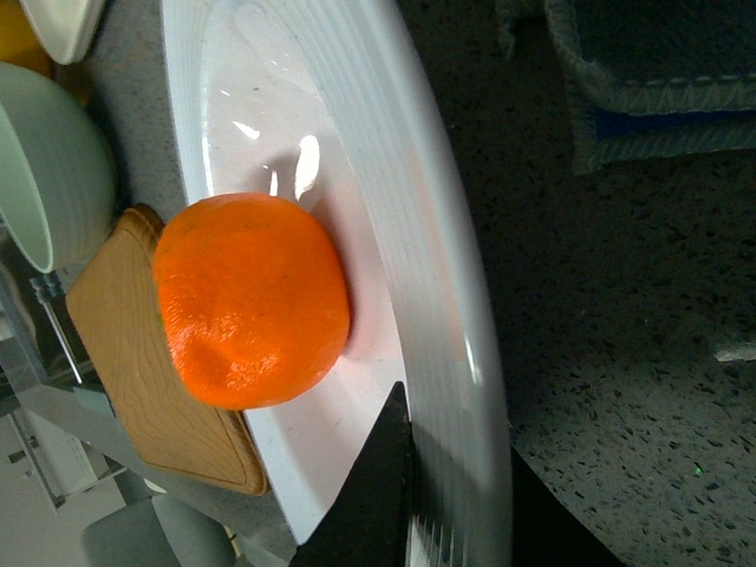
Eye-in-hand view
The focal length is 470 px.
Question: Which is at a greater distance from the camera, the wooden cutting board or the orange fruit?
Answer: the wooden cutting board

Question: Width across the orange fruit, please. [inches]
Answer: 2.2 in

